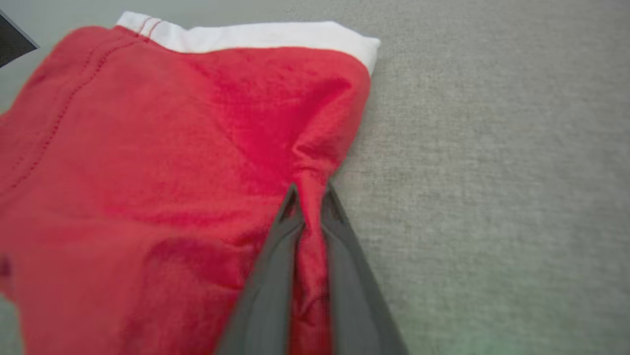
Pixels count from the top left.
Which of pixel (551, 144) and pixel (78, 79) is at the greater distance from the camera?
Of pixel (551, 144) and pixel (78, 79), the camera is farther from pixel (78, 79).
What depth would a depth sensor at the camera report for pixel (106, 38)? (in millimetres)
Pixel (106, 38) sits 126 millimetres from the camera.
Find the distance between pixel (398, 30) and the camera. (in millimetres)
By my estimate, pixel (398, 30) is 150 millimetres from the camera.
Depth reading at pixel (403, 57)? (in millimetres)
Relative to the camera, pixel (403, 57) sits at a depth of 132 millimetres.
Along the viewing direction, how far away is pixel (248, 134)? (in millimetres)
From where the picture was taken, pixel (248, 134) is about 106 millimetres away.
